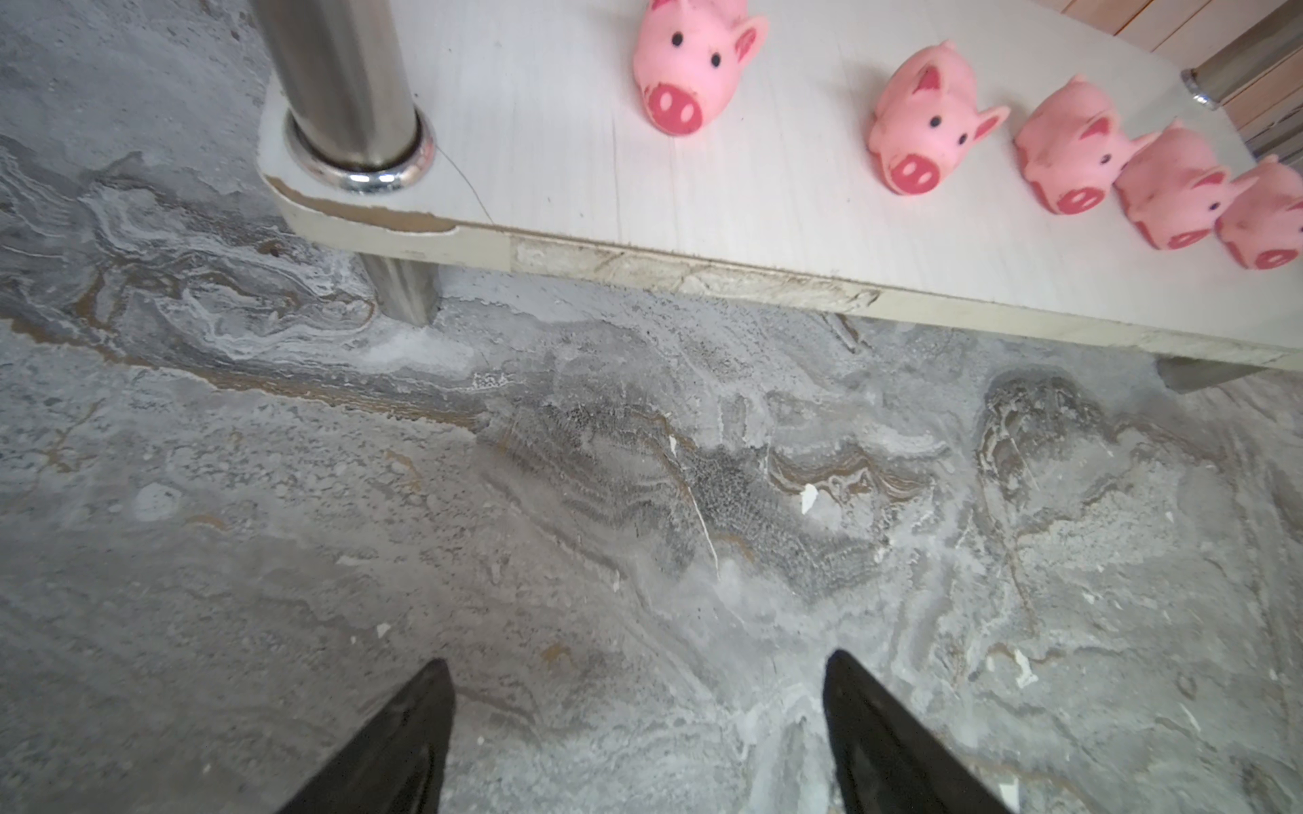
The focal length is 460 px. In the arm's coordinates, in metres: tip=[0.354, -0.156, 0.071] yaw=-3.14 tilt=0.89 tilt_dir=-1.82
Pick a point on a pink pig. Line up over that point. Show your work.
Pink pig: pixel (699, 38)
Spot straight below the gripper: (587, 652)
Offset right in the image ≈ 0.005 m
Offset up in the image ≈ 0.140 m
Image right, in the arm's axes = (cos(yaw), sin(yaw)) = (cos(-3.14), sin(-3.14)) = (-1.000, -0.002)
Image up, in the arm's axes = (-sin(yaw), cos(yaw)) = (0.002, -1.000)
Move = offset right × image right + offset up × image up = 0.005 × (-1.000, -0.002) + 0.140 × (0.002, -1.000) = (-0.005, -0.140) m
Target = tip + move = (0.354, -0.156) + (-0.005, -0.140) = (0.349, -0.296) m
Distance to move = √((-0.005)² + (-0.140)²) = 0.140 m
Lined up already (within 0.02 m)? 0.140 ≥ 0.02, so no
